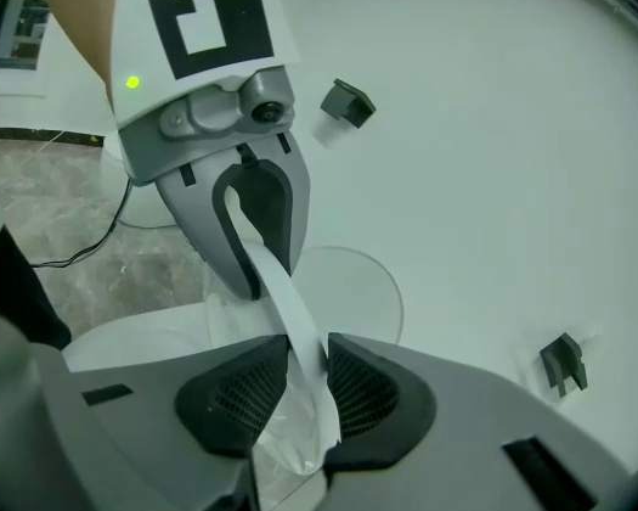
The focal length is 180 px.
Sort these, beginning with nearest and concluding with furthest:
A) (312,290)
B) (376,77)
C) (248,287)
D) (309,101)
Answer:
(248,287) < (312,290) < (376,77) < (309,101)

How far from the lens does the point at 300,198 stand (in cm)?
14.3

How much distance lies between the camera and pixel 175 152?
0.224 ft

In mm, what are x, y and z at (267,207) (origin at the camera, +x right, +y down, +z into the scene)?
(-41, -39, 142)

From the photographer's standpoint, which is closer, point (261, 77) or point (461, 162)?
point (261, 77)

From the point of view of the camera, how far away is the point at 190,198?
0.272ft

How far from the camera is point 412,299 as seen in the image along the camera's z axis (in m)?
0.55

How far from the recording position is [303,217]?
149 mm

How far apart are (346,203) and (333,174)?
13.6 cm

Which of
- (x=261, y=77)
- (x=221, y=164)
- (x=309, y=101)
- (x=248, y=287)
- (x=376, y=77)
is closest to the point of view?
(x=261, y=77)

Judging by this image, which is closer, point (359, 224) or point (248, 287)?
point (248, 287)

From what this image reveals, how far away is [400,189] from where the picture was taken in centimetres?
54.8

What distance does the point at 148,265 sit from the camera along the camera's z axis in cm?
69.6

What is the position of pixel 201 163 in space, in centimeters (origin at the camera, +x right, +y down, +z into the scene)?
(-6.4, -4.9, 8.2)

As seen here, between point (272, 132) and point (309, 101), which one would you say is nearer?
point (272, 132)

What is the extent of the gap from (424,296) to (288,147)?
0.58 m

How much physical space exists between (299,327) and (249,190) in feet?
0.38

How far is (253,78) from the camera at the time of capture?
65 mm

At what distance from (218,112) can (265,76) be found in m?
0.03

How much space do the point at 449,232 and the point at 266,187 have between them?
544 millimetres

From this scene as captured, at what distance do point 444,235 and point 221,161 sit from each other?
22.88 inches

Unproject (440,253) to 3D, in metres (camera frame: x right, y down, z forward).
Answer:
(0.363, -0.002, 0.496)

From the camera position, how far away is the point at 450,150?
44.2 cm
